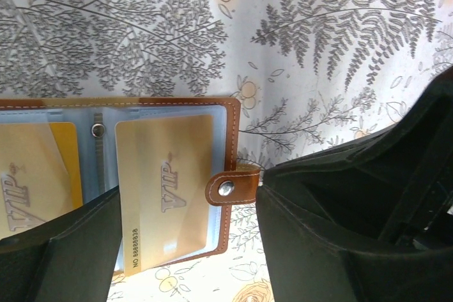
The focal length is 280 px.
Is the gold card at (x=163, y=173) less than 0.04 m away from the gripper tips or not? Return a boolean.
True

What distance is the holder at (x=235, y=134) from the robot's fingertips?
1.8 in

